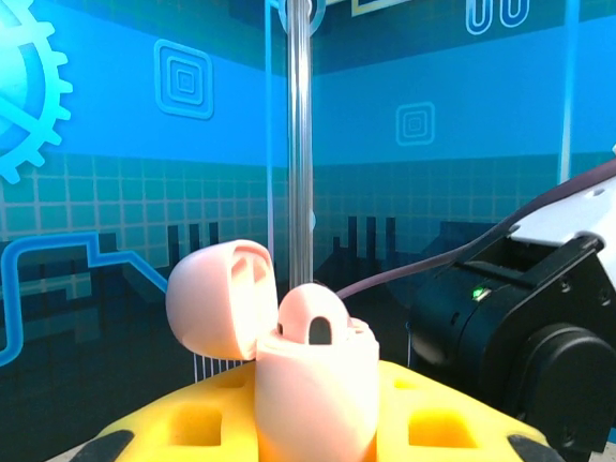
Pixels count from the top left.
| lens-to-pink bud at (315, 324) distance | 0.071 meters |
| which farther the open pink case at (318, 407) or point (375, 5) | point (375, 5) |
| measured distance point (223, 189) to the open pink case at (318, 407) | 0.732 meters |
| measured depth of point (223, 189) | 0.771 meters |
| foreground pick, point (288, 61) vs point (508, 180) | point (508, 180) |
| viewer distance to point (303, 74) | 0.880 meters |
| distance between the pink bud at (315, 324) and point (284, 150) | 0.850 meters |
| 3D dist point (508, 180) to point (303, 74) | 0.464 meters |
